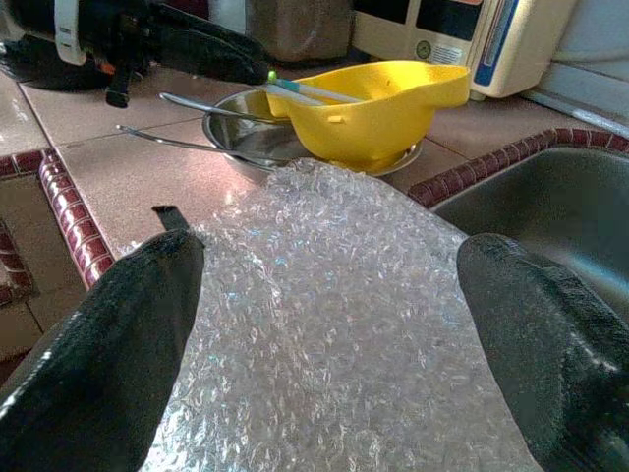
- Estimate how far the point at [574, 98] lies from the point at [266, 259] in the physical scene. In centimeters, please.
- Roughly 49.4 cm in a straight line.
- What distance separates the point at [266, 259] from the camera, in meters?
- Estimated at 0.183 m.
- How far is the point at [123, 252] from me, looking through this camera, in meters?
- Around 0.223 m.
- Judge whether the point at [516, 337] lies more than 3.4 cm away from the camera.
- yes
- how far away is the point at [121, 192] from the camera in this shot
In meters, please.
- 0.269 m from the camera.
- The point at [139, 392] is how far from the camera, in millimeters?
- Roughly 66 mm.
